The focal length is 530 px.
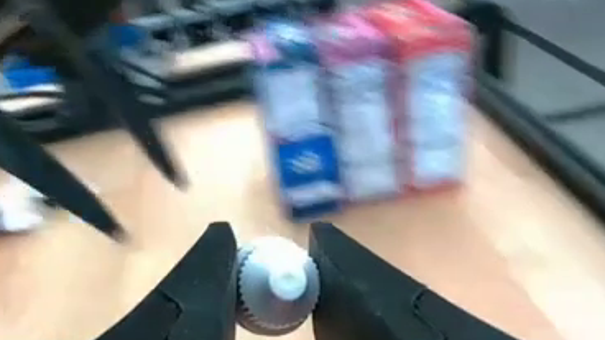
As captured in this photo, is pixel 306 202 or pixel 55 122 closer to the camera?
pixel 306 202

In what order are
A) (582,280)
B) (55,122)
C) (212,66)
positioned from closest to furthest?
(582,280) → (55,122) → (212,66)

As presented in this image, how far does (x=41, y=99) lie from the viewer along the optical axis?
596 mm

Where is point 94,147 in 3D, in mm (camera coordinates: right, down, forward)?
(-216, -24, 526)

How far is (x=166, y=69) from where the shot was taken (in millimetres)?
622

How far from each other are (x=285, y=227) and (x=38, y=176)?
9.58 inches

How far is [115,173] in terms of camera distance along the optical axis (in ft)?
1.562

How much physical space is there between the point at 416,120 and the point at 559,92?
202.7 centimetres

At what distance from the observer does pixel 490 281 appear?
0.325m

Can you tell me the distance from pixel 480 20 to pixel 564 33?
227.6 cm

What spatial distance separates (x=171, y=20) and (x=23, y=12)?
202.7 centimetres

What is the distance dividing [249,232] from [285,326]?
300 mm

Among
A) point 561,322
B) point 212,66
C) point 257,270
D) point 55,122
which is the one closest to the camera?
point 257,270

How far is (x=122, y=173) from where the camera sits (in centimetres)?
47.5

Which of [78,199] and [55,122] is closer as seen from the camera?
[78,199]

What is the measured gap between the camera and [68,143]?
537 mm

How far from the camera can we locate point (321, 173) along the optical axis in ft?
1.204

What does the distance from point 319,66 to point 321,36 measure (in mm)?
31

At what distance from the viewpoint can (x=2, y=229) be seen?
16.28 inches

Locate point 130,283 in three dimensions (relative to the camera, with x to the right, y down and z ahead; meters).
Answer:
(-0.118, 0.078, 0.353)

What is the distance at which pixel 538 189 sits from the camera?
1.268 feet

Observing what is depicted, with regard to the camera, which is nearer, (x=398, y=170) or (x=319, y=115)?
(x=319, y=115)

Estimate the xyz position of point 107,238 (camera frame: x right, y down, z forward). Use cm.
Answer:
(-15.2, 5.4, 39.7)
